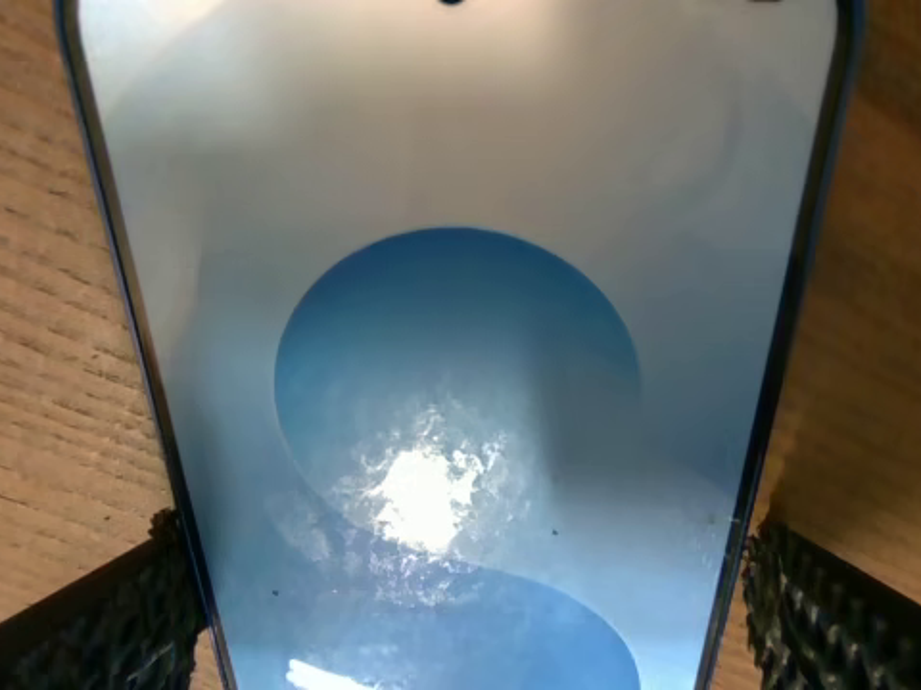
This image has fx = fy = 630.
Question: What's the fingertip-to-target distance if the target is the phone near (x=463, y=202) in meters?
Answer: About 0.056 metres from the phone.

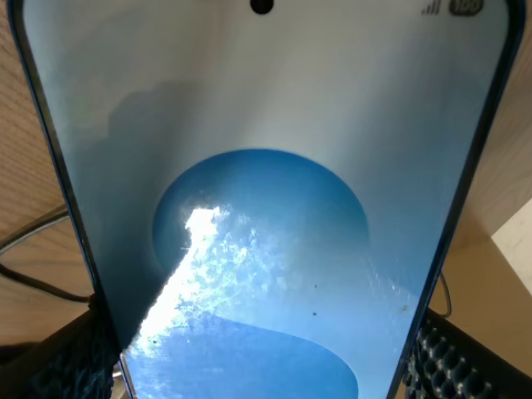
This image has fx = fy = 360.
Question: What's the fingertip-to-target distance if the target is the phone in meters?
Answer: About 0.057 metres from the phone.

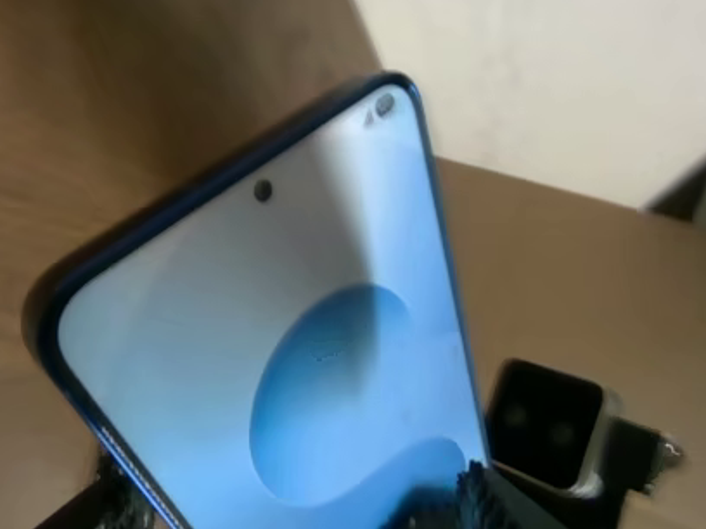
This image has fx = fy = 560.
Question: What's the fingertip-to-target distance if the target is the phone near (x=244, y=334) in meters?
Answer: About 0.031 metres from the phone near (x=244, y=334).

